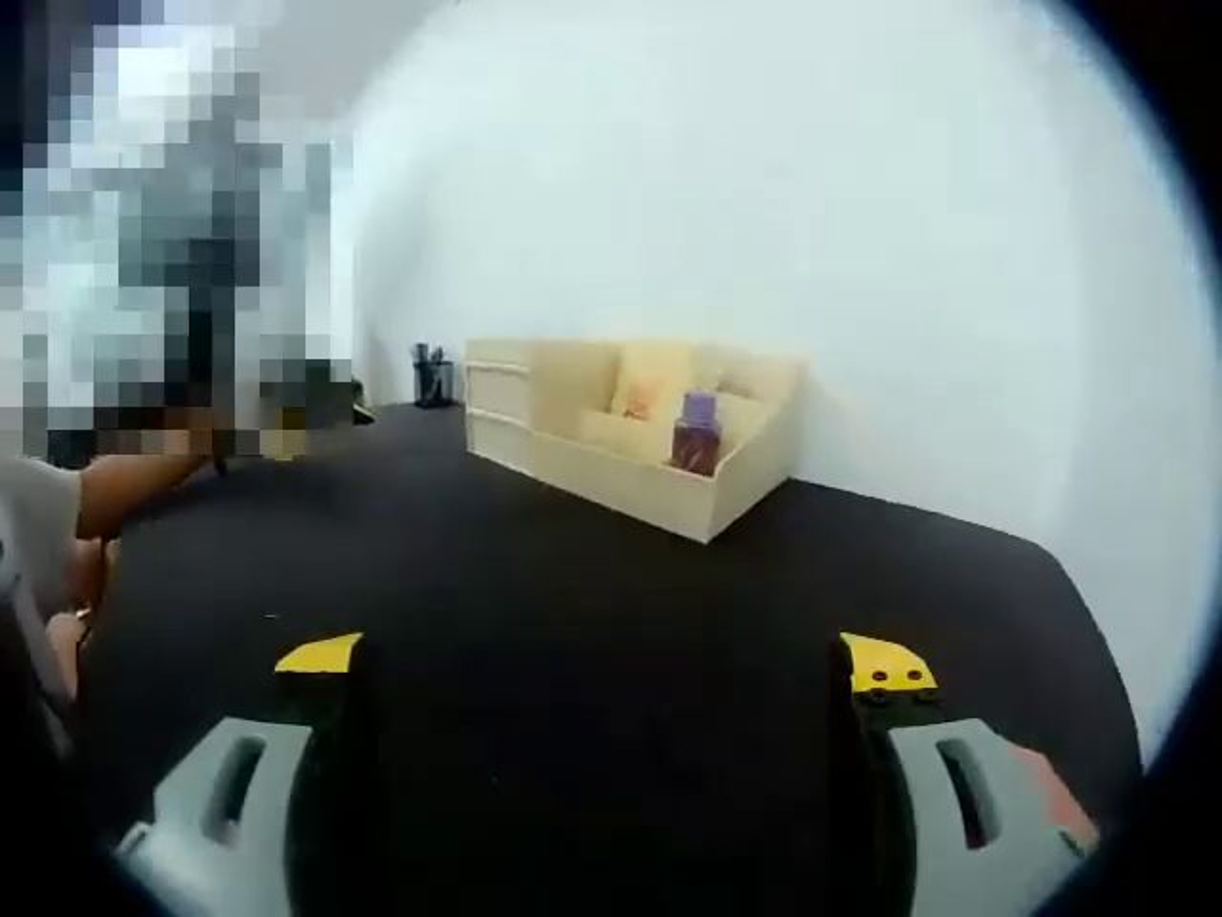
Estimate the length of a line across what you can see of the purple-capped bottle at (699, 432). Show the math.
Real span: about 3.7 cm
Edge pixels: (675, 430), (721, 435)
Span in pixels = sqrt((721 - 675)^2 + (435 - 430)^2) = 46 px
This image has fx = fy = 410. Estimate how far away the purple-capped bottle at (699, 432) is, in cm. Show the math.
Distance = focal length * real span / span in pixels = 410 * 3.7 / 46 = 33.0 cm
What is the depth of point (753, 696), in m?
0.157
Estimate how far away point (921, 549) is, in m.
0.285
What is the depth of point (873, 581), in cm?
24.4
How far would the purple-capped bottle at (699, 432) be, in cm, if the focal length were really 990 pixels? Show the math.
Distance = focal length * real span / span in pixels = 990 * 3.7 / 46 = 79.6 cm
